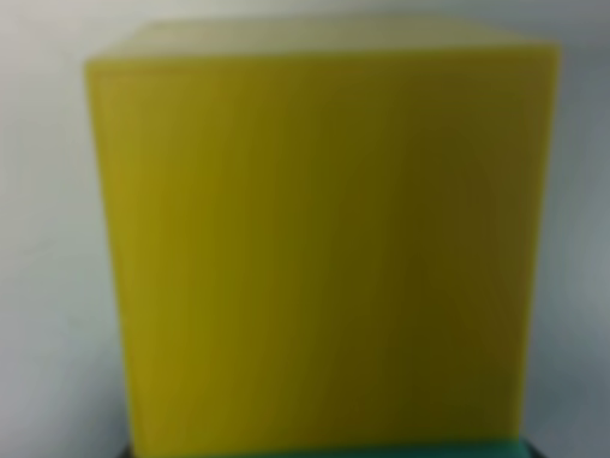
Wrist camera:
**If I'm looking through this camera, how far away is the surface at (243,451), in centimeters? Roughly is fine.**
Approximately 9 centimeters.

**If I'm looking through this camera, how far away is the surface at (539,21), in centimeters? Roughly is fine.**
Approximately 12 centimeters.

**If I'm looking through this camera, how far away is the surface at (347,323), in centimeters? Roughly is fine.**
Approximately 9 centimeters.

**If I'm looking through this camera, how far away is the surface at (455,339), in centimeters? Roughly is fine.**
Approximately 9 centimeters.

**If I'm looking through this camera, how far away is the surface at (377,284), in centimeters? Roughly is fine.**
Approximately 9 centimeters.

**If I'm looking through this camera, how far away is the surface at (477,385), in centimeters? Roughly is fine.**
Approximately 9 centimeters.

